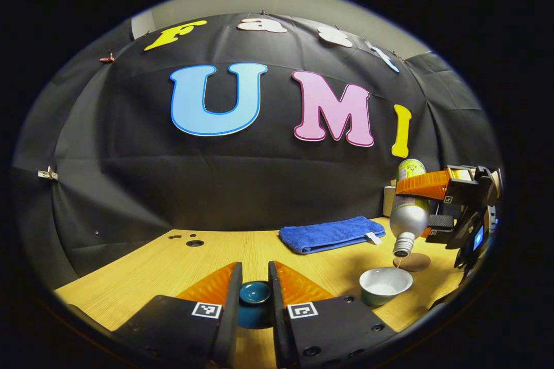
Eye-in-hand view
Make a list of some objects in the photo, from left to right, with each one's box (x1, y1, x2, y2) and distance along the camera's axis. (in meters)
blue letter U: [170, 63, 267, 136]; 0.426 m
blue towel: [279, 216, 385, 255]; 0.402 m
pink letter M: [292, 71, 374, 147]; 0.456 m

